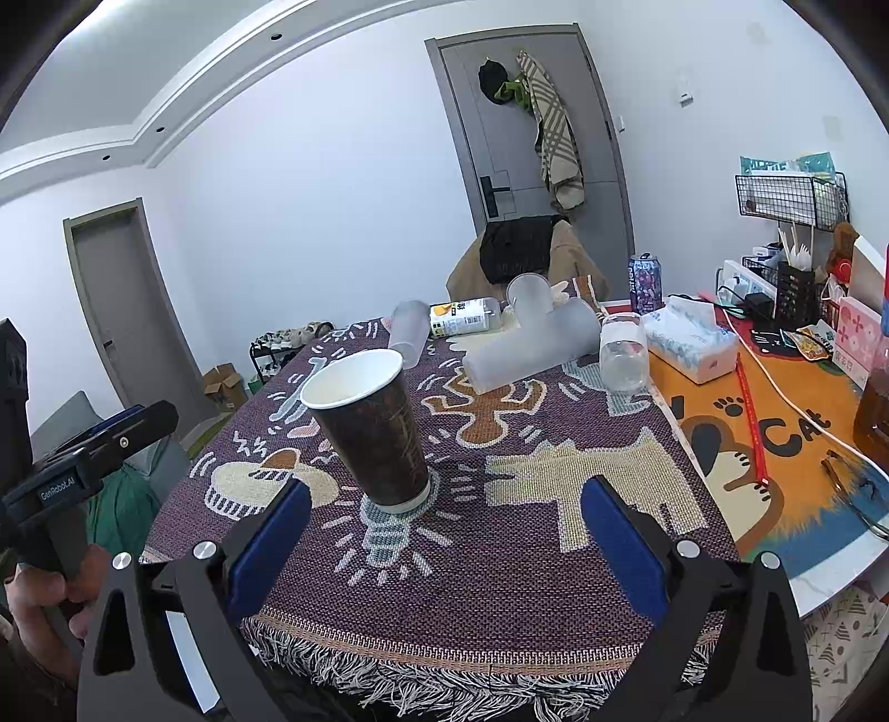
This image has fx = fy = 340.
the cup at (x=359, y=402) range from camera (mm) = 232
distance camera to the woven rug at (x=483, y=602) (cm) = 20.5
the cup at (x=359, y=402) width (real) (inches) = 2.7
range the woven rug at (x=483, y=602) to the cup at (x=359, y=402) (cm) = 16.9
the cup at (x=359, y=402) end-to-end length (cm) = 14.1
